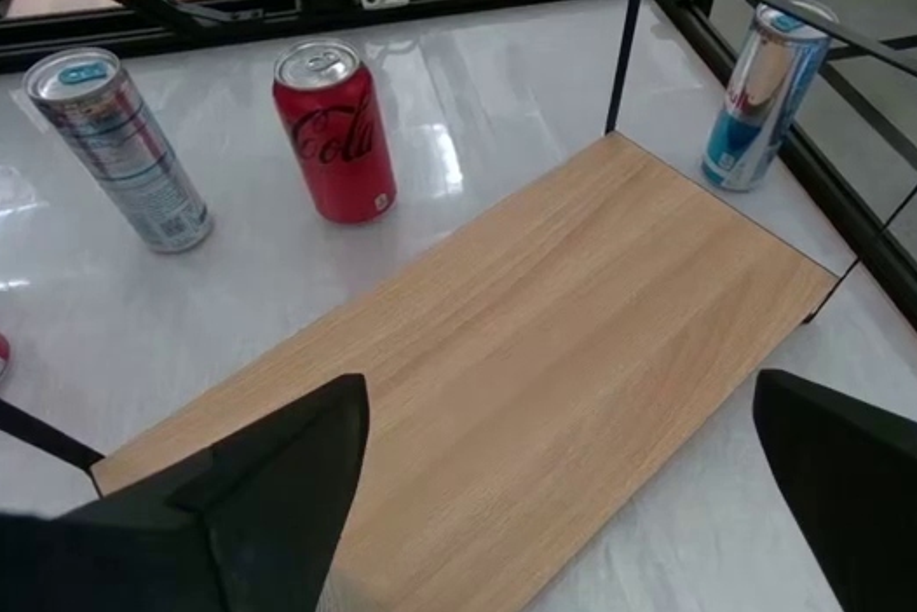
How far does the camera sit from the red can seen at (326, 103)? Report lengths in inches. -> Depth: 13.9 in.
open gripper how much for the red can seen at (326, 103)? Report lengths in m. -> Somewhere near 0.061 m.
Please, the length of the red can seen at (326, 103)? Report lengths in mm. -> 129 mm end to end.
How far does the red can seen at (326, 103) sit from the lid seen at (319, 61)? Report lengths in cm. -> They're about 3.1 cm apart.
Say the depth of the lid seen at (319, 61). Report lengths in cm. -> 36.0 cm, roughly.
